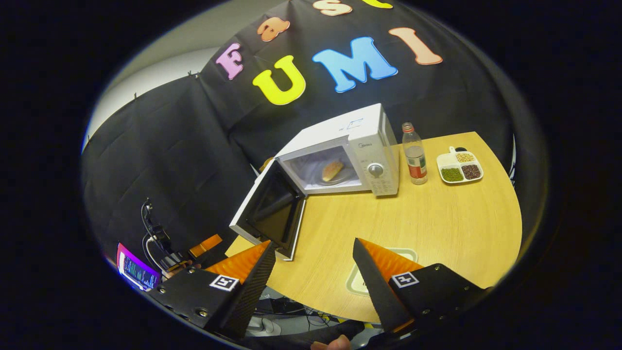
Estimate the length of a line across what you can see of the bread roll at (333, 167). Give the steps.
Real size ≈ 10.7 cm
Edge pixels: (322, 179), (340, 161)
Size in pixels = √((340 - 322)² + (179 - 161)²) = 25 px
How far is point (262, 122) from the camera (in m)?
0.963
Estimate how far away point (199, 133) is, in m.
1.033
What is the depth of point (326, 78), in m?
0.638
